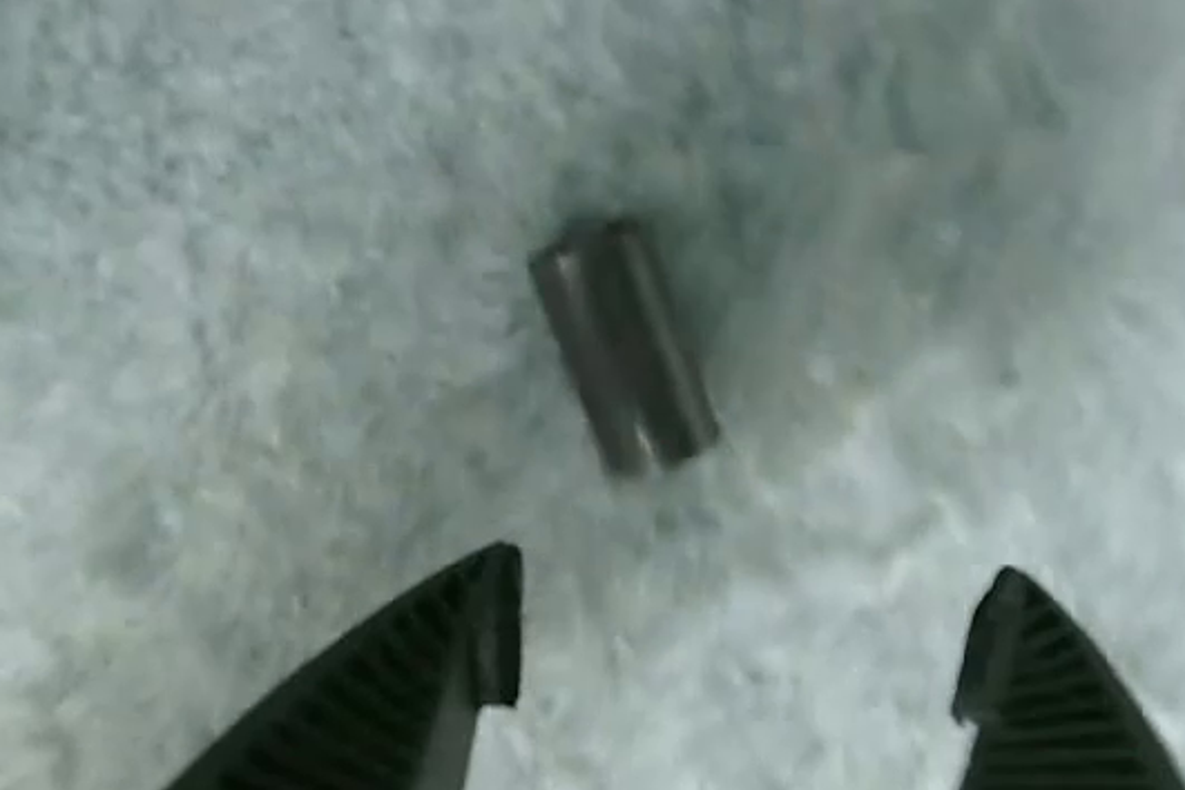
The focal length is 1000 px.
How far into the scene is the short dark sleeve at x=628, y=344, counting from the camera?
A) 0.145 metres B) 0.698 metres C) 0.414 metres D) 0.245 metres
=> A)
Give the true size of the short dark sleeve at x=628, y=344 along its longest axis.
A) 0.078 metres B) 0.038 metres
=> B)
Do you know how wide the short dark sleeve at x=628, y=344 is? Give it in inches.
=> 0.8 inches.
